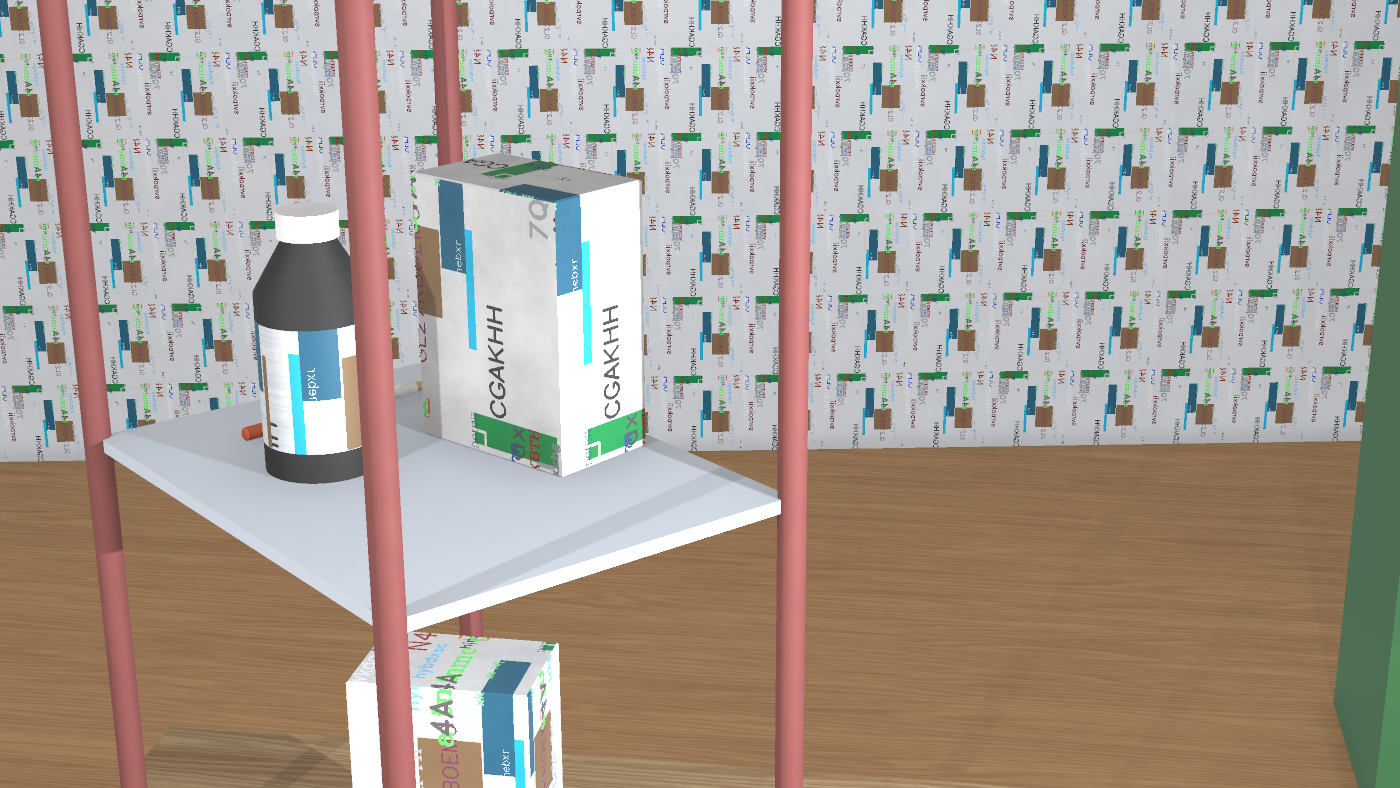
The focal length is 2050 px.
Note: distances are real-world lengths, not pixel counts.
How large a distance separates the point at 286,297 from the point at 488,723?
239mm

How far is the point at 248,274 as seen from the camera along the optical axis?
3803 mm

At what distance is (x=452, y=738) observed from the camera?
103.9 centimetres

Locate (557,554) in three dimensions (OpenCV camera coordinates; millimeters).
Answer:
(-63, 71, 908)

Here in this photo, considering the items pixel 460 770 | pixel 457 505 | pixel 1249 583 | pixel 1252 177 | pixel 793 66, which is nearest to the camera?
pixel 793 66

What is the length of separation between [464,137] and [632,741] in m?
1.346

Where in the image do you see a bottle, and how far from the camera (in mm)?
[308, 350], 970 mm

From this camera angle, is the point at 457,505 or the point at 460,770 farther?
the point at 460,770

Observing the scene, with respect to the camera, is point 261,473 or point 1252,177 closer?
point 261,473

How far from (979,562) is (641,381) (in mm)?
2469

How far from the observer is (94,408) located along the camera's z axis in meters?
1.045

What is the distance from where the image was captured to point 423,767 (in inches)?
41.24

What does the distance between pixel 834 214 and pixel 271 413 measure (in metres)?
2.873

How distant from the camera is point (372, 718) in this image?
104.4 centimetres

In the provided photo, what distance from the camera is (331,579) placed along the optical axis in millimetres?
883

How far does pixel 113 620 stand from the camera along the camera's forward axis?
108.3 cm

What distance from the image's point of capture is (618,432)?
40.24 inches

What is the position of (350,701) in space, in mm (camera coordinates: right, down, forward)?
(-178, 157, 1043)
